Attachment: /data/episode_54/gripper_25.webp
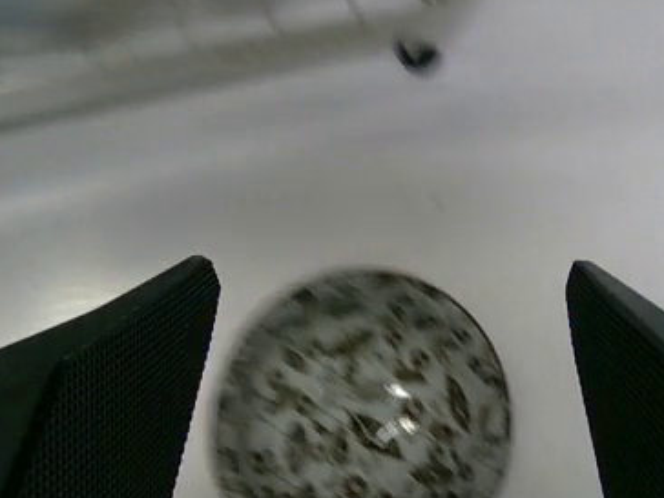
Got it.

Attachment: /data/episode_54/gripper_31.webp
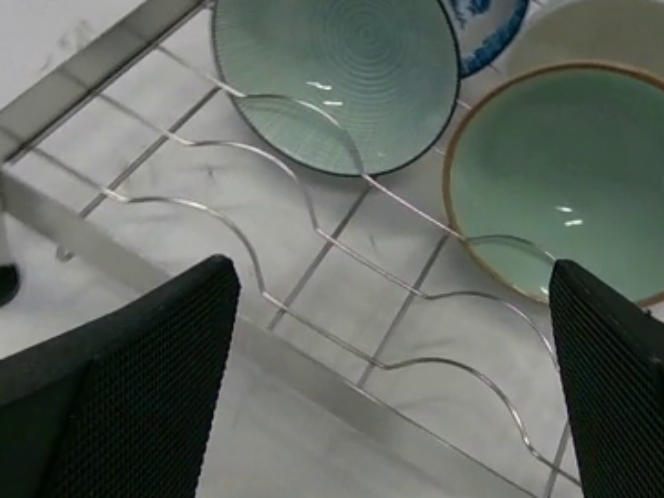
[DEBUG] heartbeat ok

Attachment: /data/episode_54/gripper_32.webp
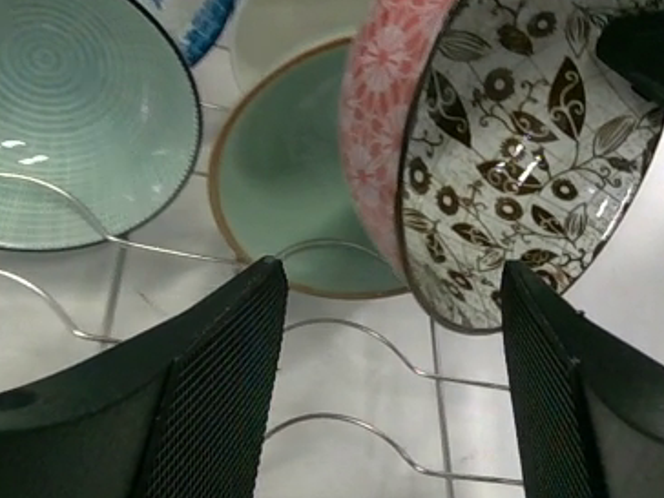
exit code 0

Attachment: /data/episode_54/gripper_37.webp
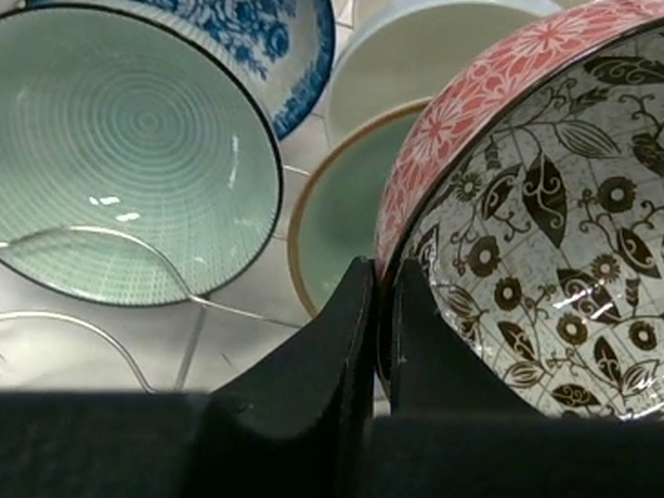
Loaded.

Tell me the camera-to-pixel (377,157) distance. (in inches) The depth is 9.2 inches.
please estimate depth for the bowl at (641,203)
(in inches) It's roughly 7.1 inches from the lens.
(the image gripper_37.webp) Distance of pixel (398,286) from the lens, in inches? Roughly 4.9 inches from the viewpoint.
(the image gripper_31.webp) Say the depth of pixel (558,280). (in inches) It's 5.5 inches away.
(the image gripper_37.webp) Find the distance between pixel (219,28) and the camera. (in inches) That's 12.8 inches.
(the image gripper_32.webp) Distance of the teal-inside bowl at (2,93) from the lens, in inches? About 9.7 inches.
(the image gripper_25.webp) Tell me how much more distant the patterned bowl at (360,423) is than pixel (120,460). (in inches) Roughly 8.1 inches.
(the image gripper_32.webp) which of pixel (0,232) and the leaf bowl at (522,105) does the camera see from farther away Pixel (0,232) lies farther out.
